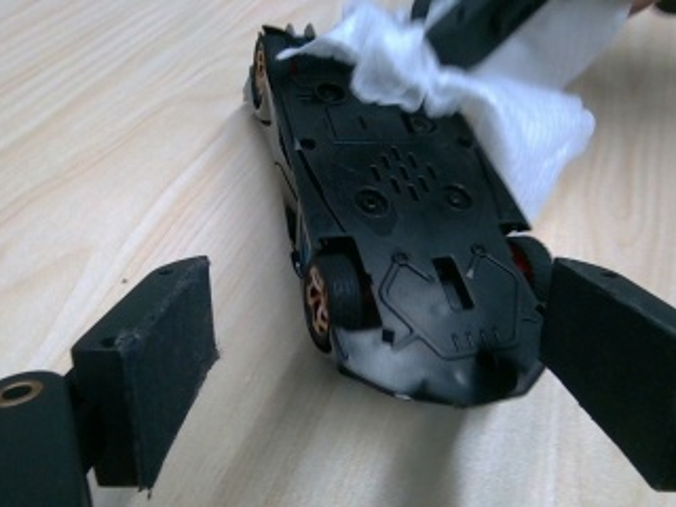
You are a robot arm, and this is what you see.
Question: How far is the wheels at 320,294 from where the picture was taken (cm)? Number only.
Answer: 11.2

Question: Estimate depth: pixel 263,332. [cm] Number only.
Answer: 13.6

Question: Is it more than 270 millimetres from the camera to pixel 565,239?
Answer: No

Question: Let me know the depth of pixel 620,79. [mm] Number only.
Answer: 243

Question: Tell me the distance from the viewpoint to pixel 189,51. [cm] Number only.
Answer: 21.1

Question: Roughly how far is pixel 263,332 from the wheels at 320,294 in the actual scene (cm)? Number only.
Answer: 3.3

